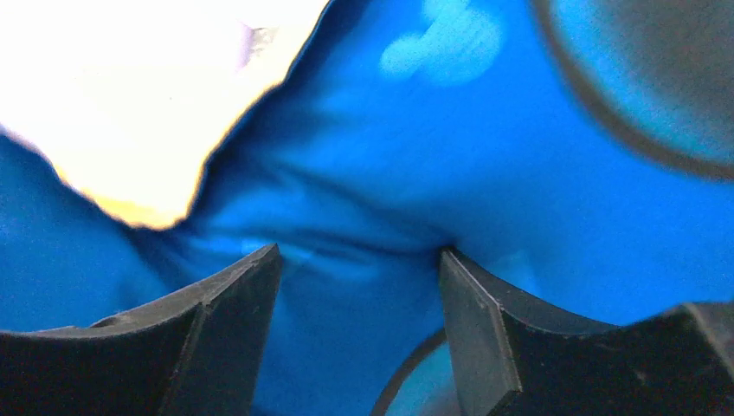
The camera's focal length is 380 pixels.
Question: How far away does point (427, 93) sit from the point where this was shot in mm?
Answer: 130 millimeters

Question: How far away does point (312, 183) sit from the point where this was shot in mm?
Answer: 142 millimeters

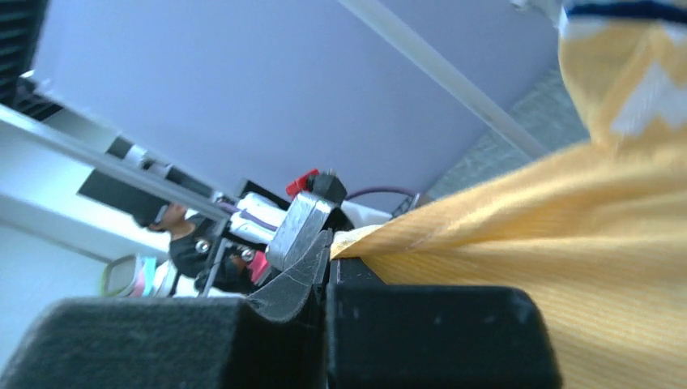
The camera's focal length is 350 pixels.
Question: How far away does point (305, 82) sit from the point where this was shot in mm?
Answer: 782 millimeters

Question: How far away does point (522, 138) sit from the point where this was shot in mm?
Answer: 463 millimeters

